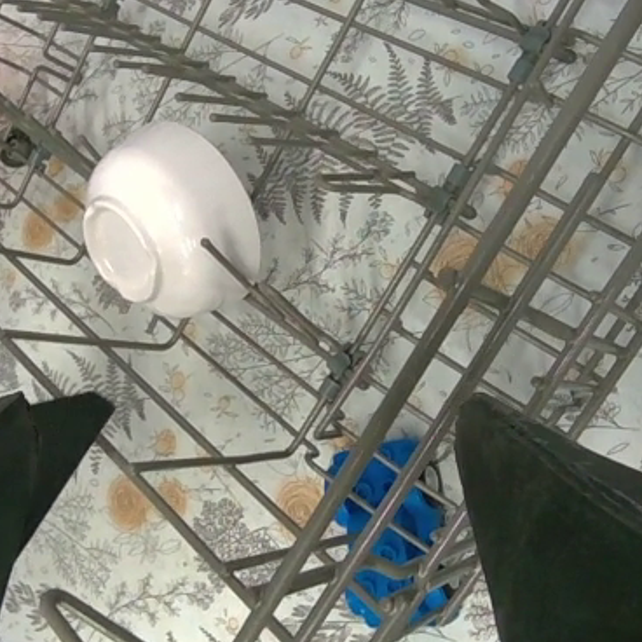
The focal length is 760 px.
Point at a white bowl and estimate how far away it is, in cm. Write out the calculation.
Position in the image: (166, 191)
Opposite edges: (132, 135), (203, 313)
Size in the image = sqrt((203 - 132)^2 + (313 - 135)^2) = 192 px
Real size ≈ 9.9 cm
Depth = focal length * real size / size in the image = 760 * 9.9 / 192 = 39.2 cm
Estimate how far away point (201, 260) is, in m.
0.38
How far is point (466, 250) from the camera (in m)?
0.41
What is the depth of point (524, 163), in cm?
39.6
